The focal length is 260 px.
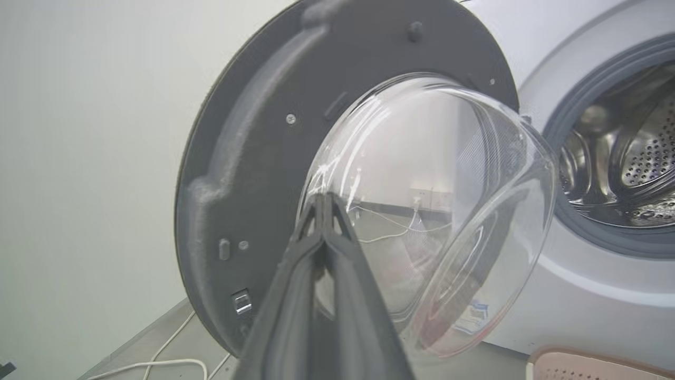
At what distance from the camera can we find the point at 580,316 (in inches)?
17.99

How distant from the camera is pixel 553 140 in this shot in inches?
16.12

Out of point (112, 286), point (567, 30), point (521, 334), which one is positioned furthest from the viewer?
point (112, 286)

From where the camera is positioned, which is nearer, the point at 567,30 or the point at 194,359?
the point at 567,30

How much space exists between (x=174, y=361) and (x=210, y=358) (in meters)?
0.103

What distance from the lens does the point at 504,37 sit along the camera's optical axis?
37.5 centimetres

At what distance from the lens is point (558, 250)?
0.457 metres

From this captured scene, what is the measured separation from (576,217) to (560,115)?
0.181 m

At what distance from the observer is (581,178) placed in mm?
419

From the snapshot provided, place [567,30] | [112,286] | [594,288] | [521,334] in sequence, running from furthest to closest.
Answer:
[112,286] > [521,334] > [594,288] > [567,30]

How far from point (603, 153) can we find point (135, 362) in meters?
1.169

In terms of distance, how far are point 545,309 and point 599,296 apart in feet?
0.304

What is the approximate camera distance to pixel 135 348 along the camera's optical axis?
725 millimetres

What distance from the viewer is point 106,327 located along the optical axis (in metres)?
0.659

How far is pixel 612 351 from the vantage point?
1.447ft

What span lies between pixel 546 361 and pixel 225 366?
2.341 feet

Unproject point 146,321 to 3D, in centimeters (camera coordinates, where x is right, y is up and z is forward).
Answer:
(-53.7, -39.6, 71.3)

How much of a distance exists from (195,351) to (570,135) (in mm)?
998

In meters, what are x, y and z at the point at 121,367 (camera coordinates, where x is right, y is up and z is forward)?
(-0.589, -0.510, 0.672)

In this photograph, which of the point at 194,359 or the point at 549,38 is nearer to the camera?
the point at 549,38

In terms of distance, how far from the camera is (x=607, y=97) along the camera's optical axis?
1.176 feet

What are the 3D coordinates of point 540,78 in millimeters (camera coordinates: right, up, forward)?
(317, 160, 384)

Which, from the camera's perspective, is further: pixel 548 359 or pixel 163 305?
pixel 163 305
